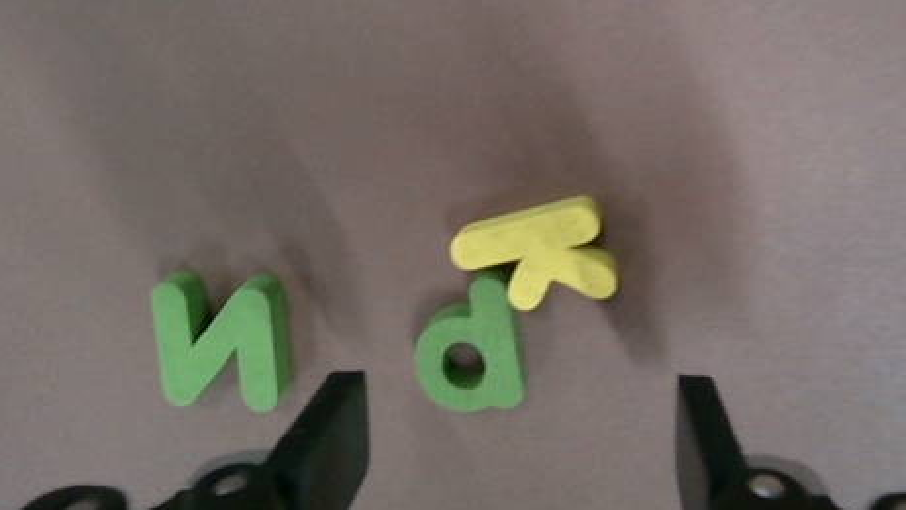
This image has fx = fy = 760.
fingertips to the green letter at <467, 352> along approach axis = 1.6 cm
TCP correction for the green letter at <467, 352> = left by 1.3 cm and up by 1.3 cm
